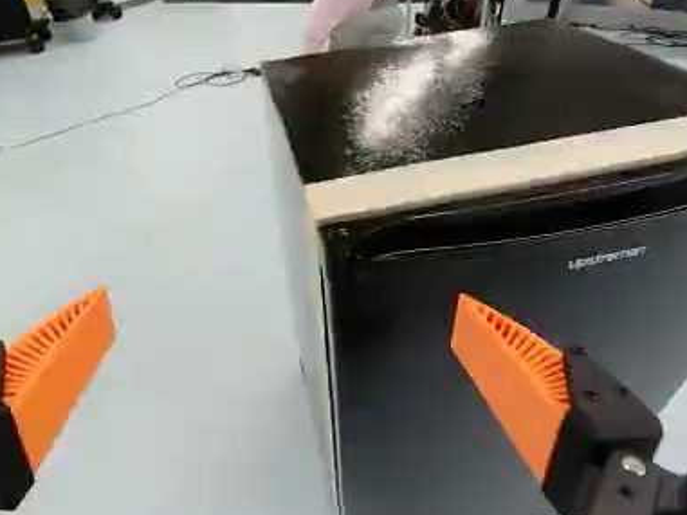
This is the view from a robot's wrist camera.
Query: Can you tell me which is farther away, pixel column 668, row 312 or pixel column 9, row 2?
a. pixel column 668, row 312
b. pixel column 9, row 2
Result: b
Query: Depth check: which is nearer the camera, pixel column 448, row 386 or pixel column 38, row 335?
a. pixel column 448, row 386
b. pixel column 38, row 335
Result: b
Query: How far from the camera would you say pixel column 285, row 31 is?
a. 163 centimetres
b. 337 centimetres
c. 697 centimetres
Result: b
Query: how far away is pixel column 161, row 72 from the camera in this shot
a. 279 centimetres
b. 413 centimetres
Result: a
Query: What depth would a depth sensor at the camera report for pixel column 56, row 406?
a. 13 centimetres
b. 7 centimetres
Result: a
